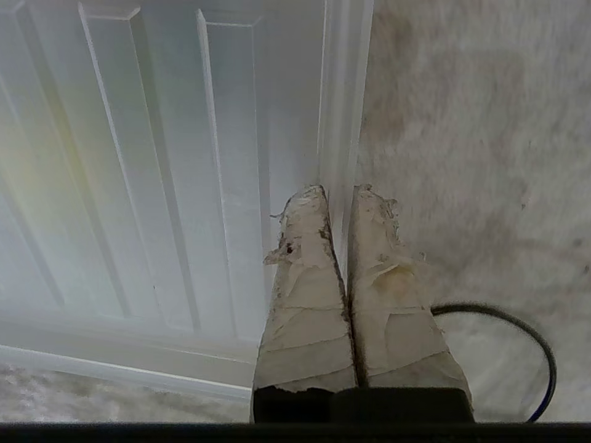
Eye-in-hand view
Question: What's the depth to pixel (64, 149)? A rough figure will do. Don't use digits.
Answer: Ten inches.

Question: depth check: pixel (34, 401) beyond pixel (405, 59)? (yes/no)
Answer: Yes.

Question: Please compute the straight-line distance between pixel (533, 123) and pixel (551, 227). A rough figure will do. Don't use digits.
Answer: Three inches.

Question: Can you tell if pixel (402, 185) is more than 13 inches away from the camera? (yes/no)
Answer: No.

Question: whats closer to the camera pixel (551, 227) or pixel (533, 123)
Answer: Pixel (533, 123).

Question: Distance, pixel (405, 59) to pixel (34, 401)? A rough figure will do. Don't use digits.
Answer: Nineteen inches.

Question: Guess how far pixel (570, 235) is from the lens. A rough figure will do. Don't use digits.
Answer: Ten inches.

